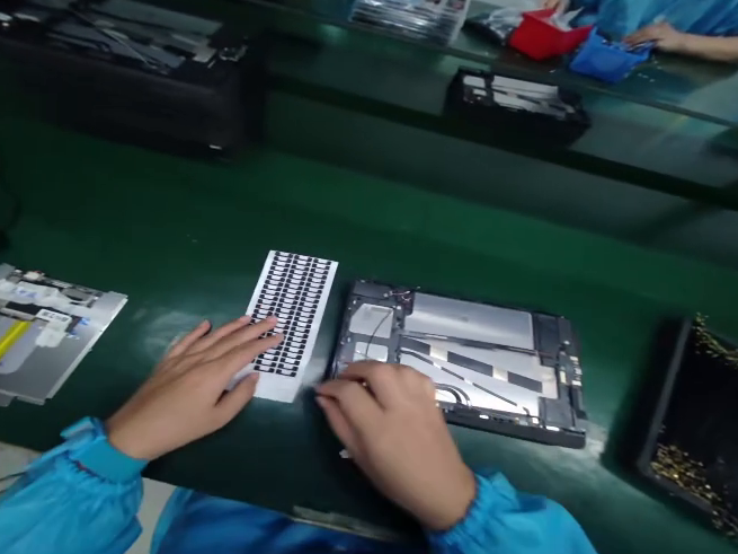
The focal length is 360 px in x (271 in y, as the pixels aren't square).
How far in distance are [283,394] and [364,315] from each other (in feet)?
0.390

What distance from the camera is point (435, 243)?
0.474 meters

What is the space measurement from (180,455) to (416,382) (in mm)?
209

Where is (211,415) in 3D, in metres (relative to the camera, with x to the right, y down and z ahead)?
(-0.114, 0.133, 0.242)

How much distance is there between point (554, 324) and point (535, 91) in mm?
568

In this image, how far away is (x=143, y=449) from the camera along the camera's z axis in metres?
0.211

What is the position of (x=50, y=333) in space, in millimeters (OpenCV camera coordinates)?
(-282, 67, 274)

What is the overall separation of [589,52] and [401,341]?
0.891 m

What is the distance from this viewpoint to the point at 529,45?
2.476ft

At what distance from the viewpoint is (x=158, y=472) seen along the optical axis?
24.0 cm

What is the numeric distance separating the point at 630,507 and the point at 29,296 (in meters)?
0.595

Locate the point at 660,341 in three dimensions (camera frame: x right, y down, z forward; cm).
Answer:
(32.8, 9.8, 46.6)

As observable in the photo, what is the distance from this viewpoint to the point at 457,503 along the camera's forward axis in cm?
28.2

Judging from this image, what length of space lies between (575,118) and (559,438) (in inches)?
25.30

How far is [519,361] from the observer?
374 millimetres

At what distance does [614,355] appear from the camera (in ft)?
1.456

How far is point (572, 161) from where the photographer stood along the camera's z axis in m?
0.619

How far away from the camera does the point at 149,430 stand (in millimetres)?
216
